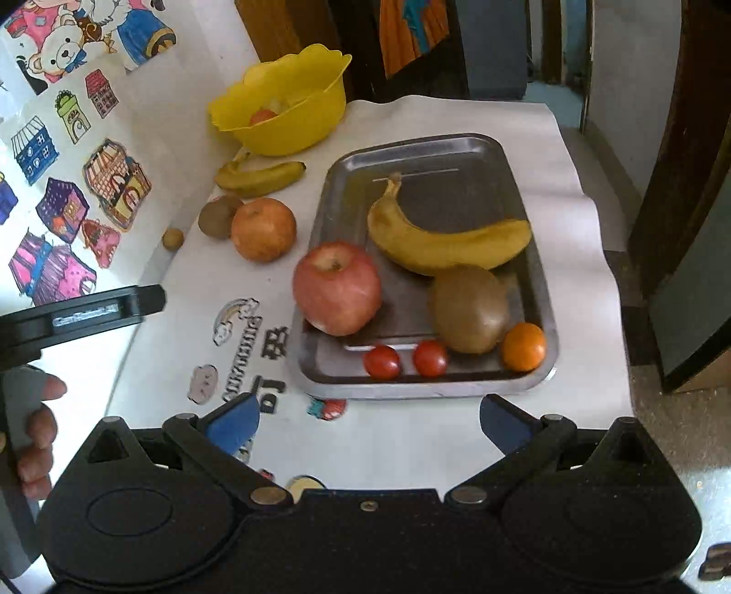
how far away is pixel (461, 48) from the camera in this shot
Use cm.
Roughly 110.8 centimetres.

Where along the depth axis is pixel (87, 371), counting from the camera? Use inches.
Estimated at 10.5 inches.

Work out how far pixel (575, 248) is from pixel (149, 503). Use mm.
Just about 329 millimetres.

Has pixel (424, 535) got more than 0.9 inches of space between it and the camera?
yes

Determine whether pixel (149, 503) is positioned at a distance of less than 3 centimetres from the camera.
no

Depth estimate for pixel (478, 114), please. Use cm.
It's about 41.5 centimetres away.

